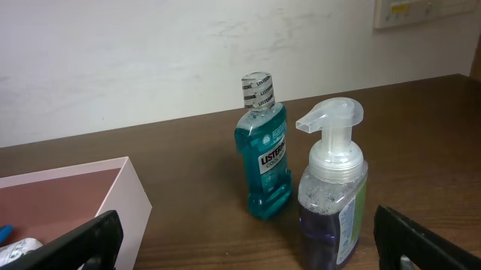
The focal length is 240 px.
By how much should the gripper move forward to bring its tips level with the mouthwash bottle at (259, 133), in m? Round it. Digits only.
0.16
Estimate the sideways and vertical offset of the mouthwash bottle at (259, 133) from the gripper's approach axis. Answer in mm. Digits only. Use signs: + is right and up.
(+21, -33)
